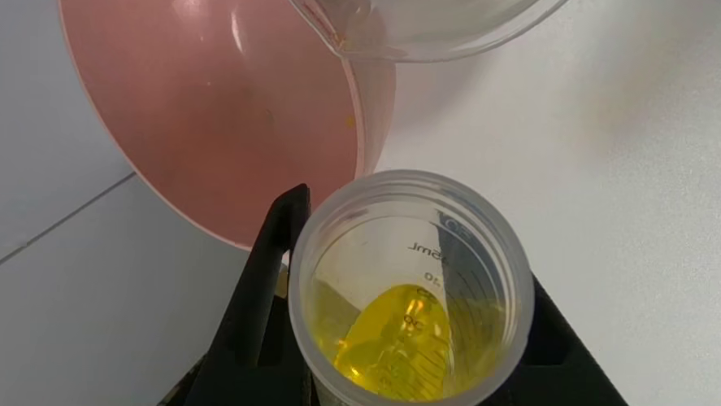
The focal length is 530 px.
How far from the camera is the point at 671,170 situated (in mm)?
206

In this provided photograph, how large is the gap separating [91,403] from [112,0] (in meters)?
0.410

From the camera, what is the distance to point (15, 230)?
1.050 ft

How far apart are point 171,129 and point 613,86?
19.6cm

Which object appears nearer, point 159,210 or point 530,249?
point 530,249

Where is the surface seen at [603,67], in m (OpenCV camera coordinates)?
(0.089, -0.050, 0.199)

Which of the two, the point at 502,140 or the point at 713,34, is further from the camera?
the point at 502,140

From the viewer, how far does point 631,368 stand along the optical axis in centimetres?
26.8

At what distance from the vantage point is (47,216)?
1.110 feet

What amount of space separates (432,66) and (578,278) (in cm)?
12.2

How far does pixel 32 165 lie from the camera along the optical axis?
1.018ft

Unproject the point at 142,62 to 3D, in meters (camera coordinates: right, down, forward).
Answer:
(-0.103, -0.067, 0.245)

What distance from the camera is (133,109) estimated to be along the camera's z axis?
0.247 meters

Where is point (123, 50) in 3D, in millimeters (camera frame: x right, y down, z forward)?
(-110, -70, 239)

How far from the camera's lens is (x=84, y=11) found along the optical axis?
0.219m

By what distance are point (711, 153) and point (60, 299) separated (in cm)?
41.1

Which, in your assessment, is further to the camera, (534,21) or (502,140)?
(502,140)

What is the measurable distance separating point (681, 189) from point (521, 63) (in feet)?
0.258

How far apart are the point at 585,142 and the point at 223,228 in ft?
0.528

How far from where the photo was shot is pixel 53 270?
36.4cm

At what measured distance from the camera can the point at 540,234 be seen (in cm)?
25.3

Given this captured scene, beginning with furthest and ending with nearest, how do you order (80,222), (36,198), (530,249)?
(80,222) → (36,198) → (530,249)

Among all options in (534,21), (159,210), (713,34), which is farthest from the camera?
(159,210)
